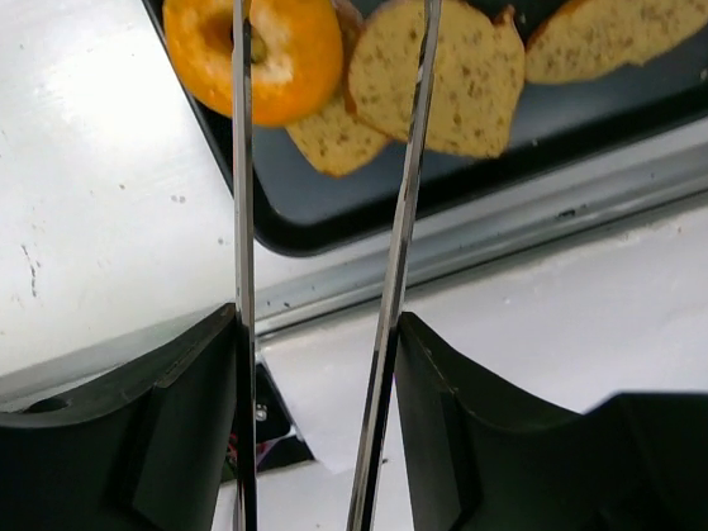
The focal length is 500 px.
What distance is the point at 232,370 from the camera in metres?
0.133

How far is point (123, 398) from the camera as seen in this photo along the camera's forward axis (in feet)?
0.251

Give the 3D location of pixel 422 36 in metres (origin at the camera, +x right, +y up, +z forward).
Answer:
(0.036, 0.122, 0.263)

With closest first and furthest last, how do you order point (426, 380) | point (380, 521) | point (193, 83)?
point (426, 380) → point (193, 83) → point (380, 521)

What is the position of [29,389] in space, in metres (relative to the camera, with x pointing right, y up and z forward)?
(-0.261, -0.100, 0.389)

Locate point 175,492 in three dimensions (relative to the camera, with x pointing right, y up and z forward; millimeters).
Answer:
(-32, -41, 88)

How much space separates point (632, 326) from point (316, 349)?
0.810ft

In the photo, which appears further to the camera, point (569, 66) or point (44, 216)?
point (44, 216)

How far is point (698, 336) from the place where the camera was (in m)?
0.401

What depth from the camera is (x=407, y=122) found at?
10.87 inches

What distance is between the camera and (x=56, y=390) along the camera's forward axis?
1.283 ft

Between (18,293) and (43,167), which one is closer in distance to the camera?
(43,167)

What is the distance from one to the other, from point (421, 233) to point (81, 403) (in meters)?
0.300

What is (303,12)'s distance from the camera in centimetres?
23.5

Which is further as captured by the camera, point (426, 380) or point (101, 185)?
point (101, 185)

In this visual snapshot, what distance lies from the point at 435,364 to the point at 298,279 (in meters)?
0.273

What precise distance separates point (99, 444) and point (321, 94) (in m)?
0.225

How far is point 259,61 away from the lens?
0.255 m

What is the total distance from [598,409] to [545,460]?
0.010 m

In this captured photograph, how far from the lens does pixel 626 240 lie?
0.361 m

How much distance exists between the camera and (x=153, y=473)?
0.077m

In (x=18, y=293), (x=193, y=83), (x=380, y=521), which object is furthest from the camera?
(x=380, y=521)

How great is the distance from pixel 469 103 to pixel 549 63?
5.7 cm
